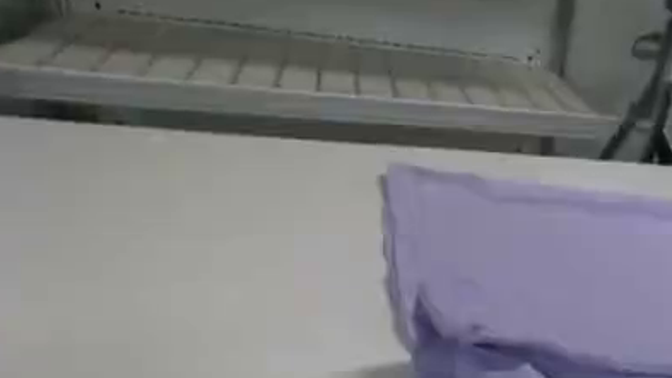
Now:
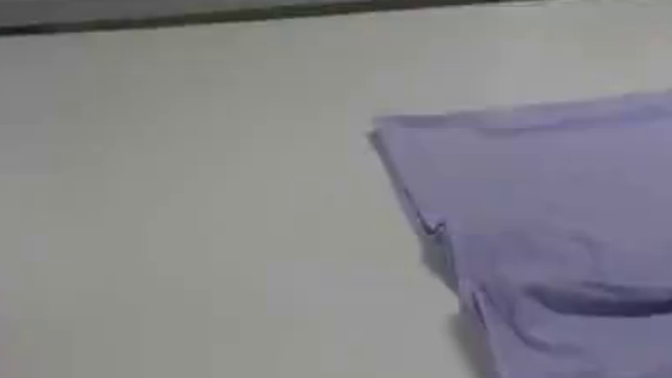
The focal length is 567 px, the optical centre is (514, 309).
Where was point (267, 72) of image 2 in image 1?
[303, 202]
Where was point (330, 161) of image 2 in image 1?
[361, 343]
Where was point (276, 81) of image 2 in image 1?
[311, 215]
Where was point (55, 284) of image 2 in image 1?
out of view
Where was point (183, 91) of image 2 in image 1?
[194, 211]
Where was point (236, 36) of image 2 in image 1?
[277, 153]
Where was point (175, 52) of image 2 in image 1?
[200, 160]
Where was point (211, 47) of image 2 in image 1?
[244, 161]
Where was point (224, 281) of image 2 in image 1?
out of view
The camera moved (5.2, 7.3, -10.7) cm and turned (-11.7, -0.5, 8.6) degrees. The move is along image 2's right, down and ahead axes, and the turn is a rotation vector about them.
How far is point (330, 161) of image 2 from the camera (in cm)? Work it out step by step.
In image 1: (361, 343)
Lens distortion: small
Corrected for the turn = (361, 343) rotated by (11.7, 0.5, -8.6) degrees = (364, 249)
Disparity in y = 249 - 161 = 88 px
Pixels from centre = 249 - 309 = -60 px
Depth = (focal length × move down - pixels from centre × move ahead) / disparity = (567 × 7.3 - (-60) × (-10.7)) / 88 = (4139.1 - 642) / 88 = 3497.1 / 88 = 39.7 cm
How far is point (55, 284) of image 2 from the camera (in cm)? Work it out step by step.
In image 1: out of view, so can't triangulate
Estimated depth ≈ 29.5 cm
